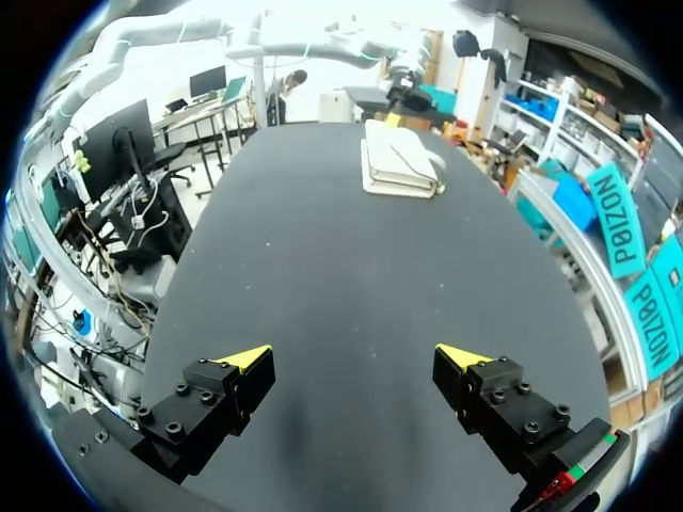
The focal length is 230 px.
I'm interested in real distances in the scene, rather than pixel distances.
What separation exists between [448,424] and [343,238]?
0.872 feet

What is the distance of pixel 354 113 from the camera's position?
2.36 metres

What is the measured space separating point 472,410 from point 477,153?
3.57 metres

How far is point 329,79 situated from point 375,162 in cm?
301.9

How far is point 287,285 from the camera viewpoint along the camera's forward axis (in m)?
0.26

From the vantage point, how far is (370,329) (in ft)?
0.76

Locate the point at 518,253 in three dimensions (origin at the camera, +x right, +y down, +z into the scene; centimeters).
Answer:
(30.1, -2.2, 33.5)

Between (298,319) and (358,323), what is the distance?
2.51 inches

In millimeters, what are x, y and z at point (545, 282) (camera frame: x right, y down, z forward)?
(344, 30, 296)

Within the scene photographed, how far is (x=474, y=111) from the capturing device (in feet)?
8.15

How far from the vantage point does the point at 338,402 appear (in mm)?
179

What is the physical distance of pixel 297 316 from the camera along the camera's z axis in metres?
0.23

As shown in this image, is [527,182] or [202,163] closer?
[527,182]

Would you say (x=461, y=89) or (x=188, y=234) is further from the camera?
(x=461, y=89)

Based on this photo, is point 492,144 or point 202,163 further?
point 202,163

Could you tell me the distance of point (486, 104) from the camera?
228.5 centimetres

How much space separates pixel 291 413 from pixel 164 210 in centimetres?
133.8

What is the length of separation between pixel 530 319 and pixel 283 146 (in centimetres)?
66.6

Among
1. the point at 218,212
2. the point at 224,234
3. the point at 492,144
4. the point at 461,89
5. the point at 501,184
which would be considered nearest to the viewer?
the point at 224,234

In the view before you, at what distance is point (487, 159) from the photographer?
2516 mm

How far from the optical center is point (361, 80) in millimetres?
2276

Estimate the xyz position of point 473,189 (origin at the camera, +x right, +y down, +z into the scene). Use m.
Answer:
(0.285, -0.182, 0.464)

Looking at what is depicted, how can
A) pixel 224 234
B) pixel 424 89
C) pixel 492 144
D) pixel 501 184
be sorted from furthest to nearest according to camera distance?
pixel 501 184, pixel 492 144, pixel 424 89, pixel 224 234
